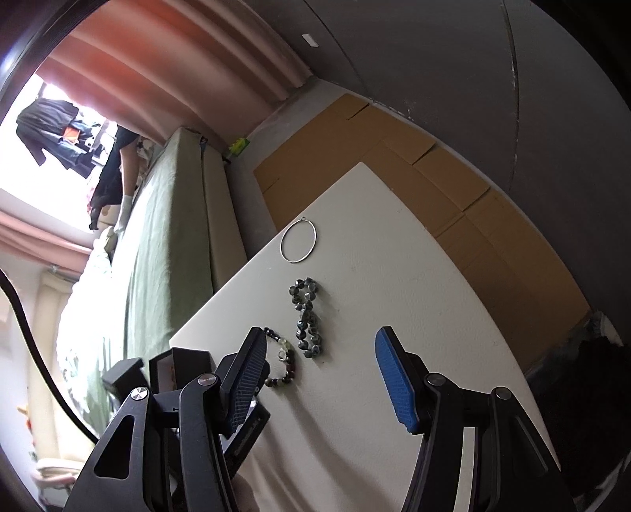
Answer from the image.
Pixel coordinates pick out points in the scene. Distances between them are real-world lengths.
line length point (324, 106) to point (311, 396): 129.0 centimetres
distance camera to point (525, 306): 41.2 centimetres
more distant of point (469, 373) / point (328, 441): point (328, 441)
